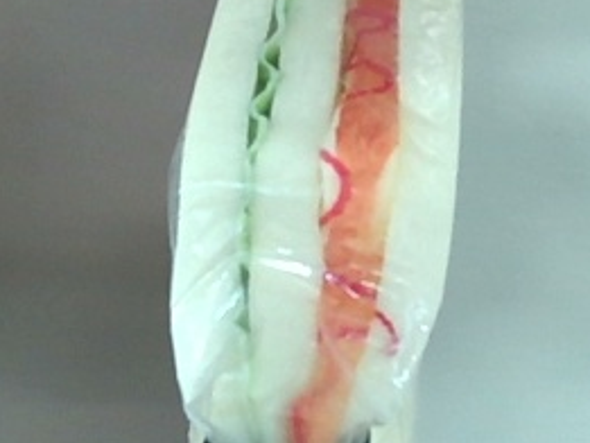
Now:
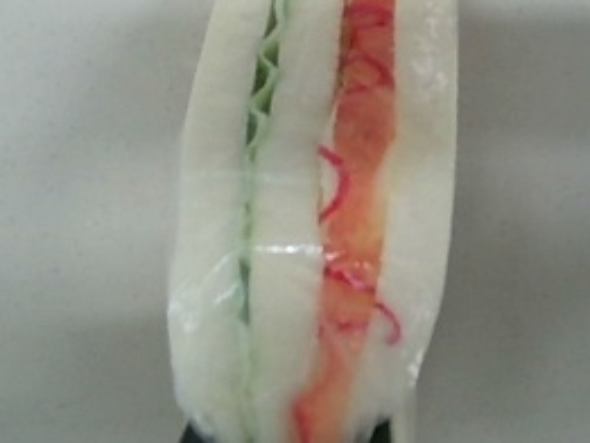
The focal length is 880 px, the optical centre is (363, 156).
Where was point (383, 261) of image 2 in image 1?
moved
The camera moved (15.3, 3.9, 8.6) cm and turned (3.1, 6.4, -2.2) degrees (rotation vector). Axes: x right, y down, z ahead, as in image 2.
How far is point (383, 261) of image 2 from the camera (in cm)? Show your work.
In image 1: it moved, so can't triangulate
Estimated depth ≈ 13.8 cm
